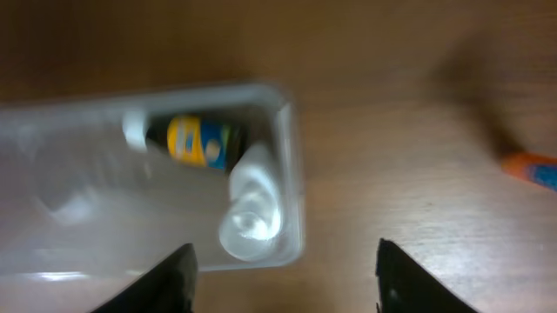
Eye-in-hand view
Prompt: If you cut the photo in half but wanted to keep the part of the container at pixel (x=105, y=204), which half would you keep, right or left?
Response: left

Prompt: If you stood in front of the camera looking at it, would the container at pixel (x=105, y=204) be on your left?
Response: no

